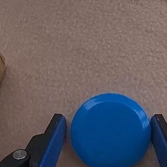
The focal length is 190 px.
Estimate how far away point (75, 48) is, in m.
0.138
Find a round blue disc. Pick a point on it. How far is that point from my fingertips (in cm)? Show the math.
Where the fingertips would meet: at (108, 121), depth: about 12.9 cm
Round blue disc: at (110, 132), depth: about 10.6 cm
Forward = object depth - fingertip depth = 10.6 - 12.9 = -2.3 cm
Right of the fingertips: about 0.1 cm
Down from the fingertips: about 0.0 cm
Straight-line distance = sqrt(forward^2 + right^2 + down^2) = sqrt((-2.3)^2 + 0.1^2 + 0.0^2) = 2.3 cm
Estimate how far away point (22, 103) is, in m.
0.126
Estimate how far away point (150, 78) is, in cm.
13.1
